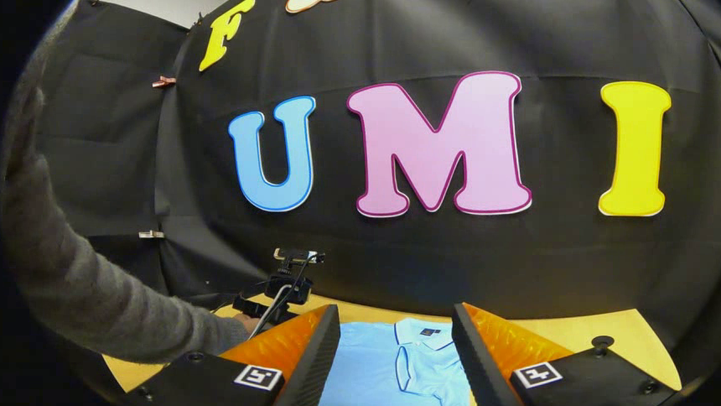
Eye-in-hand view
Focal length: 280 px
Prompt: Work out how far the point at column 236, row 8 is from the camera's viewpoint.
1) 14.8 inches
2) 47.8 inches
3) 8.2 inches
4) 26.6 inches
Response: 4

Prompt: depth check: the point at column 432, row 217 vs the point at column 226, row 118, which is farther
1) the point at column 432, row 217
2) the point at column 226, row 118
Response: 2

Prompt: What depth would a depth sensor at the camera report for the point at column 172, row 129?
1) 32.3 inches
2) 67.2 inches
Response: 1

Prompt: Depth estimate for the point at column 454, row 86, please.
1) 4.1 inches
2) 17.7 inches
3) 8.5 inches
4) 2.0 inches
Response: 2

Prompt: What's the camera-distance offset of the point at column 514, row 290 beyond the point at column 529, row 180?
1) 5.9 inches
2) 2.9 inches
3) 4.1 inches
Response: 2

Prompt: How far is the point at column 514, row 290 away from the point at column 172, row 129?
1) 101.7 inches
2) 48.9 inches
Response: 2

